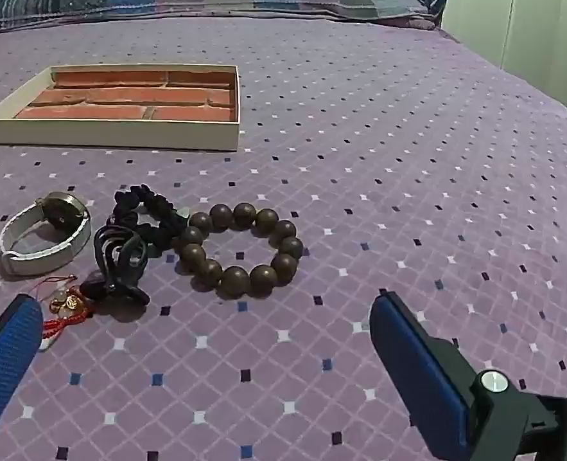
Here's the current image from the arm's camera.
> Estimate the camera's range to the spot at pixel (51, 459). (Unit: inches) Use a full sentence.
Measured from the camera, the spot at pixel (51, 459) is 6.8 in away.
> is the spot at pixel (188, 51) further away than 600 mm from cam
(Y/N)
Y
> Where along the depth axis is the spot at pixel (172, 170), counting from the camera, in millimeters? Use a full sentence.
From the lens, the spot at pixel (172, 170) is about 396 mm away.
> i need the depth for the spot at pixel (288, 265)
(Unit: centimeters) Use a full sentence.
In this image, the depth of the spot at pixel (288, 265) is roughly 28.8 cm.
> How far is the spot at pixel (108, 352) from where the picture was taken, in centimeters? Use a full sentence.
The depth of the spot at pixel (108, 352) is 22.9 cm.
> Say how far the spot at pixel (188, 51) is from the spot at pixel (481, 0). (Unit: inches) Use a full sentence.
The distance from the spot at pixel (188, 51) to the spot at pixel (481, 0) is 53.7 in.
